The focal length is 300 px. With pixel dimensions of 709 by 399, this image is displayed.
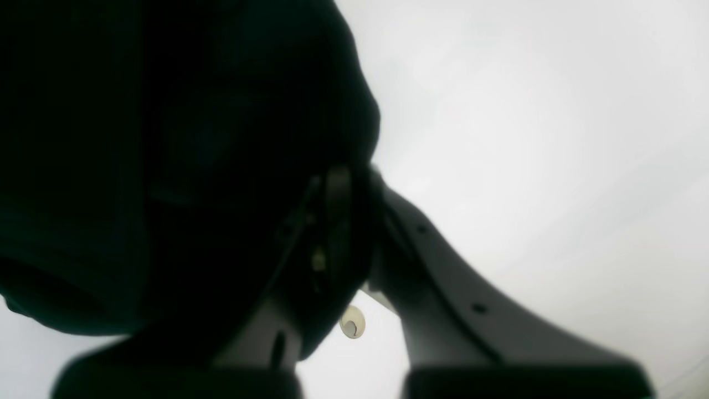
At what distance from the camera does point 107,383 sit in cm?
3.9

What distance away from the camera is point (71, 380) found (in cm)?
3.9

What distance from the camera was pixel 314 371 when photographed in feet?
1.845
